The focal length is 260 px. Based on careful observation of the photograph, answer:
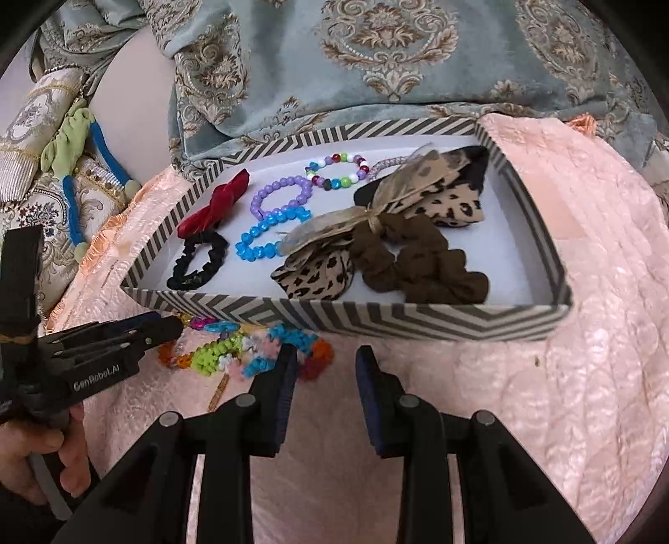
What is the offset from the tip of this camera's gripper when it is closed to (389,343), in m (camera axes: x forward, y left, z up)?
(-0.001, -0.034, 0.007)

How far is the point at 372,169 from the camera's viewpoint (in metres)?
0.226

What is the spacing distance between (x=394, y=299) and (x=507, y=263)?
0.081m

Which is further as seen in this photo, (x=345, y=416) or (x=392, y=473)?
(x=345, y=416)

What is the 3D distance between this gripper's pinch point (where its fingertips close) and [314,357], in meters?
0.006

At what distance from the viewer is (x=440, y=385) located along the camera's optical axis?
0.106 m

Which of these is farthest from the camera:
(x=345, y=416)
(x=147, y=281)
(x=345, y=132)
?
(x=345, y=132)

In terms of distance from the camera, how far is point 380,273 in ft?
0.454

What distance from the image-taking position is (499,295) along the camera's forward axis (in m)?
0.123

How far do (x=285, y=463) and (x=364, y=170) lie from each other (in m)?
0.244

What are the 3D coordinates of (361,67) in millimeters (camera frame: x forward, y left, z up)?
(265, -55, 314)

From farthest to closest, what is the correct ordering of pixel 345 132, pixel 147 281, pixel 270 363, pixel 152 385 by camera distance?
pixel 345 132
pixel 147 281
pixel 152 385
pixel 270 363

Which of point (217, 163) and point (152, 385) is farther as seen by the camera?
point (217, 163)

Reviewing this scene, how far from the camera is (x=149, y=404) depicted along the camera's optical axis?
0.144m

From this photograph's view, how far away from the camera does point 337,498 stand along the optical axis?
0.276 ft

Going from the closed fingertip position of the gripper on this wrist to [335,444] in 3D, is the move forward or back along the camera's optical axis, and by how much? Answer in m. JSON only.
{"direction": "back", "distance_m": 0.026}

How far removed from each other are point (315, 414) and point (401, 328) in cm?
6.0

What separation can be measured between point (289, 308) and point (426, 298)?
0.067m

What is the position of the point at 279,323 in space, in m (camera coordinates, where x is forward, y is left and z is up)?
(0.146, 0.025, -0.021)

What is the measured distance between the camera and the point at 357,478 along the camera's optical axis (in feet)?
0.293

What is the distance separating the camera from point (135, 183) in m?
0.647

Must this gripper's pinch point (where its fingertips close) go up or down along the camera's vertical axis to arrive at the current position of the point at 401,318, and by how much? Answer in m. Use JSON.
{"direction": "up", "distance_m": 0.022}

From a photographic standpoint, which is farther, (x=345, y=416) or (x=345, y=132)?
(x=345, y=132)

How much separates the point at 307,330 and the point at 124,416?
17.3cm

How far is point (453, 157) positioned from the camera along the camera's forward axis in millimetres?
122

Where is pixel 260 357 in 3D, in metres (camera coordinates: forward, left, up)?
(0.139, 0.036, -0.041)

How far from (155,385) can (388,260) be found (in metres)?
0.187
